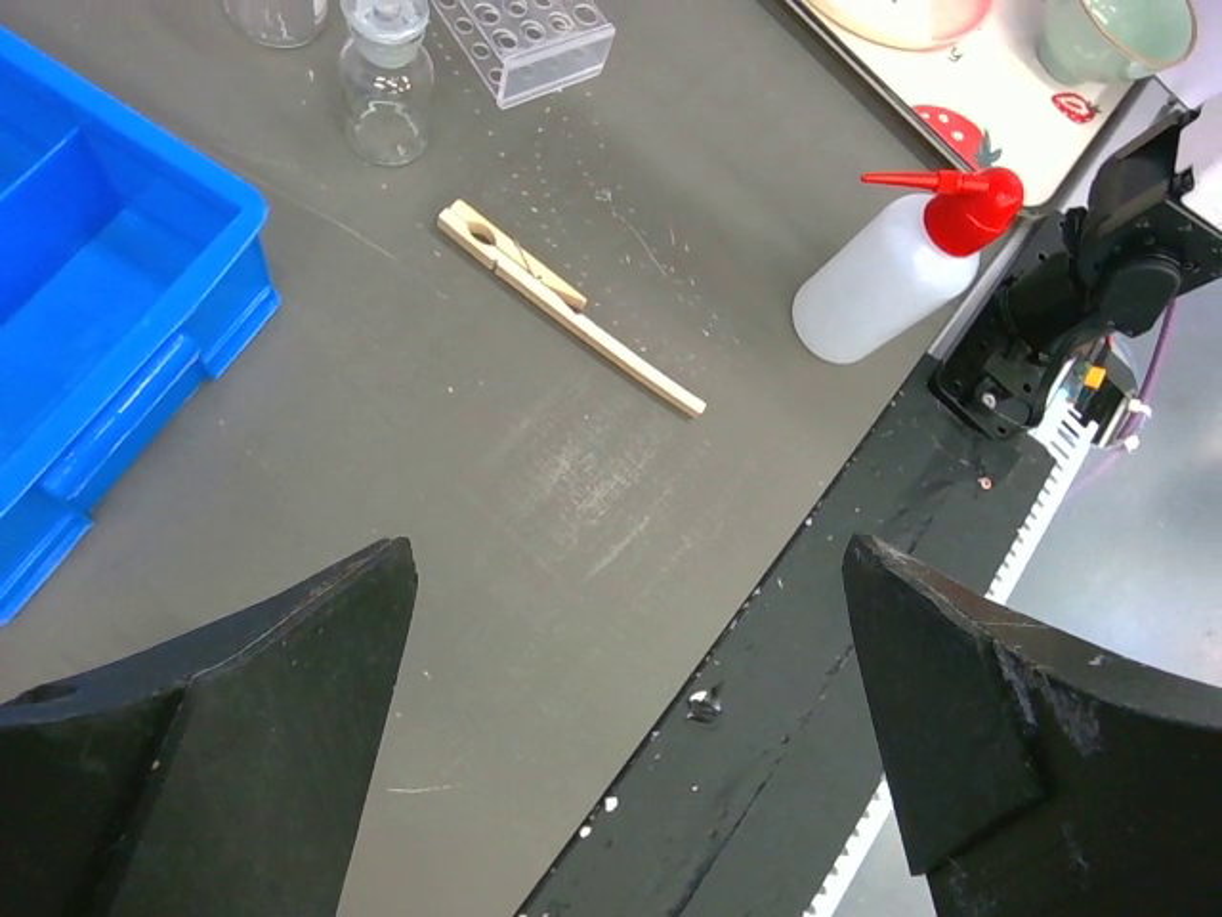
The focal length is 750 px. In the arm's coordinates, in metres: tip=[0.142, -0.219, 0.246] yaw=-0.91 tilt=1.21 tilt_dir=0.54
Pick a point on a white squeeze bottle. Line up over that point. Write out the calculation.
White squeeze bottle: at (913, 256)
Going straight down, the gripper lands at: (495, 644)
Offset right in the image ~ 0.185 m
Offset up in the image ~ 0.182 m
Image right, in the arm's axes = (cos(yaw), sin(yaw)) = (cos(-0.91), sin(-0.91)) = (0.614, -0.790)
Image up, in the arm's axes = (-sin(yaw), cos(yaw)) = (0.790, 0.614)
Move = offset right * image right + offset up * image up = 0.185 * (0.614, -0.790) + 0.182 * (0.790, 0.614) = (0.257, -0.034) m
Goal = tip + move = (0.142, -0.219) + (0.257, -0.034) = (0.399, -0.253) m
Length of the move = sqrt(0.257**2 + (-0.034)**2) = 0.259 m
Lined up before moving (within 0.02 m)? 0.259 >= 0.02, so no
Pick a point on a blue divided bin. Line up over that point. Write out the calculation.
Blue divided bin: at (138, 291)
Going straight down, the gripper lands at: (495, 644)
Offset right in the image ~ -0.179 m
Offset up in the image ~ 0.157 m
Image right, in the arm's axes = (cos(yaw), sin(yaw)) = (cos(-0.91), sin(-0.91)) = (0.614, -0.790)
Image up, in the arm's axes = (-sin(yaw), cos(yaw)) = (0.790, 0.614)
Move = offset right * image right + offset up * image up = -0.179 * (0.614, -0.790) + 0.157 * (0.790, 0.614) = (0.014, 0.238) m
Goal = tip + move = (0.142, -0.219) + (0.014, 0.238) = (0.156, 0.019) m
Length of the move = sqrt(0.014**2 + 0.238**2) = 0.238 m
Lined up before moving (within 0.02 m)? 0.238 >= 0.02, so no
